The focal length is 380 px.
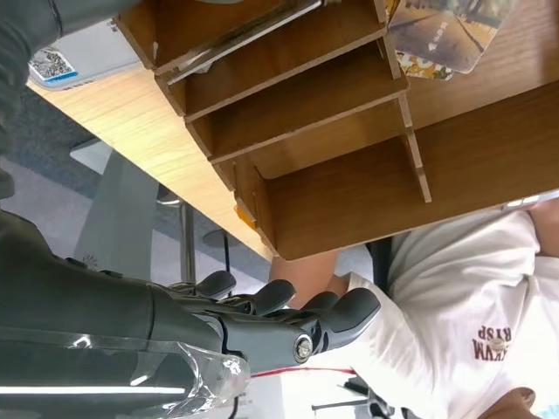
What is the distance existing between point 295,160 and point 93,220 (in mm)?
1250

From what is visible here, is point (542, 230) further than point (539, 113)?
Yes

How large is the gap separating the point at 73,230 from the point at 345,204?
2023 millimetres

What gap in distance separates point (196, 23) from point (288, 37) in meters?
0.044

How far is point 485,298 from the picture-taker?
731mm

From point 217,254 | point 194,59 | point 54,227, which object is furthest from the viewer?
point 217,254

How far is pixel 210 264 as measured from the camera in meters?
2.646

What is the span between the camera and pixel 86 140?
1409mm

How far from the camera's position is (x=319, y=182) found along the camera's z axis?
262mm

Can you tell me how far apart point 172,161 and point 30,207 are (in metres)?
1.689

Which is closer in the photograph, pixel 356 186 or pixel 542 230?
pixel 356 186

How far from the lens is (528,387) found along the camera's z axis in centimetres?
71.7

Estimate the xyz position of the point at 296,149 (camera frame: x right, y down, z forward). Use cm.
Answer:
(1.1, -4.1, 25.7)

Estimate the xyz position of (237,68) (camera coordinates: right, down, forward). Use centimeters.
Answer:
(-2.1, -7.0, 18.7)

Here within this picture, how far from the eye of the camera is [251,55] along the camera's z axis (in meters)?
0.186

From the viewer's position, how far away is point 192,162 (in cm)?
37.5

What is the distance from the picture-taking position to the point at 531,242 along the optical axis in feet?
2.559

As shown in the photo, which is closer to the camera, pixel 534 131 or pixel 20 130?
pixel 534 131

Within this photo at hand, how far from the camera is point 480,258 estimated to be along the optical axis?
741 mm

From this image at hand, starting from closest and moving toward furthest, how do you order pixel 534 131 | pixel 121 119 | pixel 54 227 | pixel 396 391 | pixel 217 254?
pixel 534 131, pixel 121 119, pixel 396 391, pixel 54 227, pixel 217 254

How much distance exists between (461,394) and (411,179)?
60.7cm

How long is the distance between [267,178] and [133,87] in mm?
126

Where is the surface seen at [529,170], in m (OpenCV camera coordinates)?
(0.139, -0.022, 0.214)
